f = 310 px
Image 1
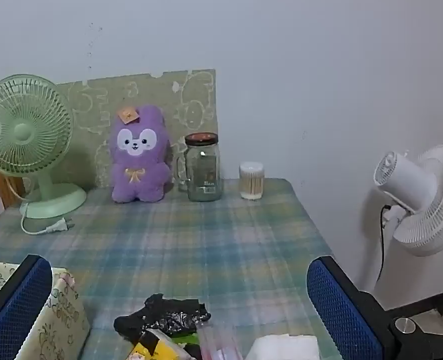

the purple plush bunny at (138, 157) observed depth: 64.8 cm
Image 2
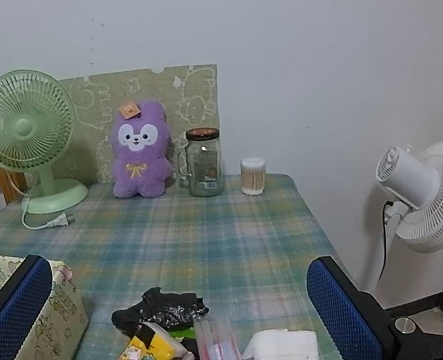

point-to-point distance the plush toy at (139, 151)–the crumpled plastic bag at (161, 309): 41.7 cm
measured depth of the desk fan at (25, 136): 50.1 cm
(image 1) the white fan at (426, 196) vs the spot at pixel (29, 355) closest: the spot at pixel (29, 355)
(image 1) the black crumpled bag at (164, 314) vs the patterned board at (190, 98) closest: the black crumpled bag
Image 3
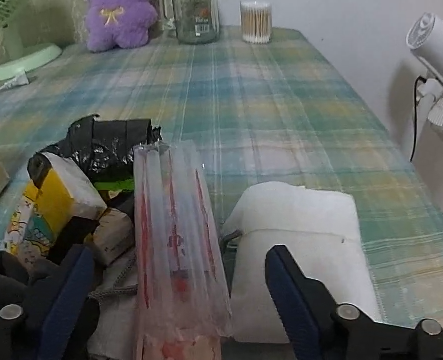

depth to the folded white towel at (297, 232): 14.9 cm
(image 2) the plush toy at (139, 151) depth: 64.9 cm
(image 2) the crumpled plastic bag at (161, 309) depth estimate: 30.1 cm
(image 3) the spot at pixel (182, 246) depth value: 13.0 cm
